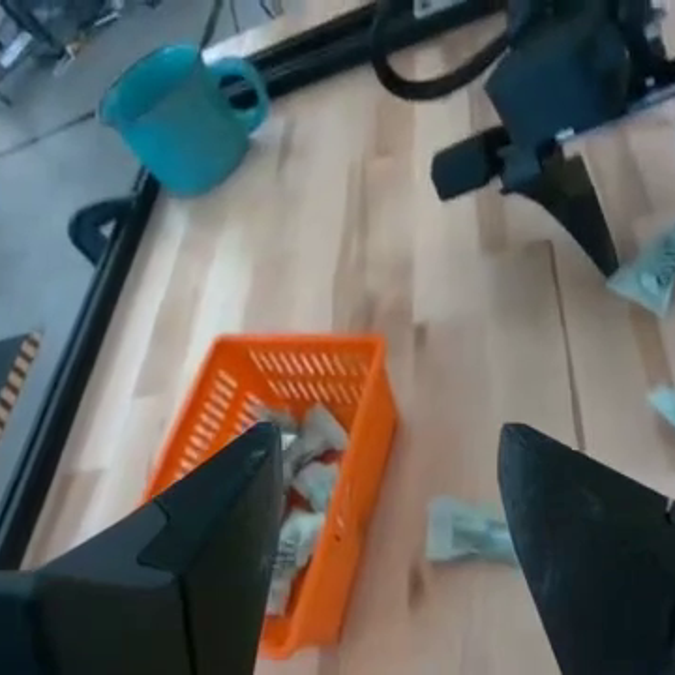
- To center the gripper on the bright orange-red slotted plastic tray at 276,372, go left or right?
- left
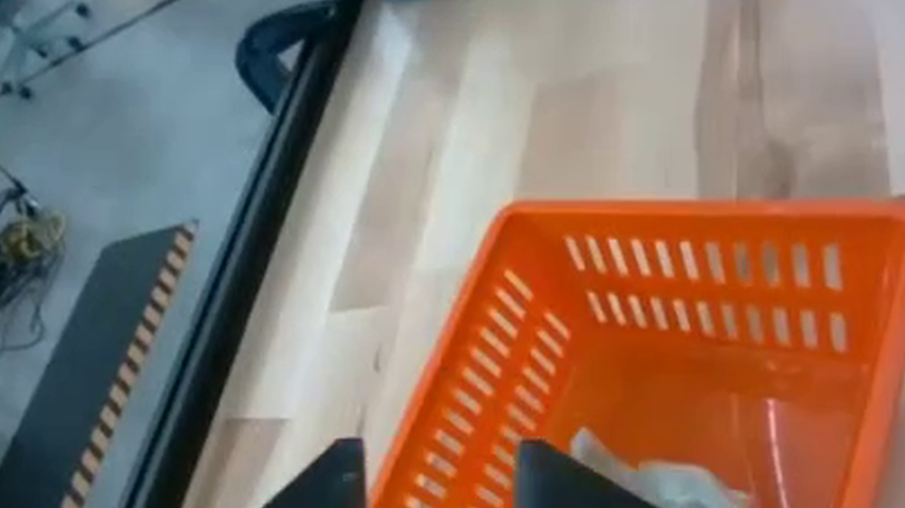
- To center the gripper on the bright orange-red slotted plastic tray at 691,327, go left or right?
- right
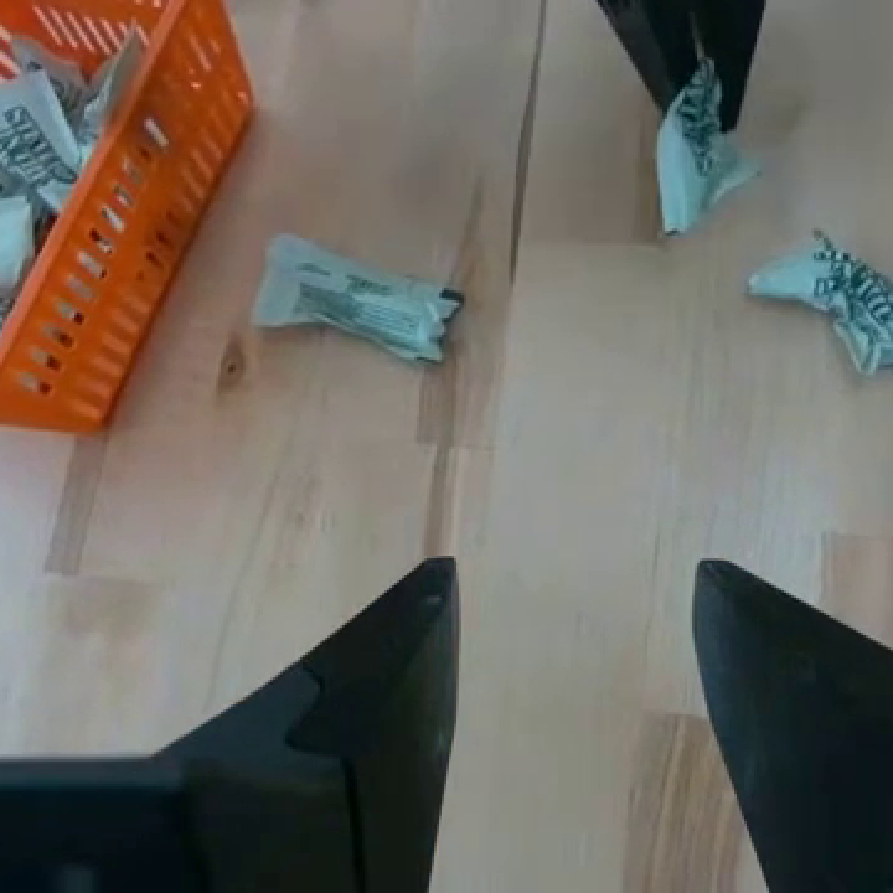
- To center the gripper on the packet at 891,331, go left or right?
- right
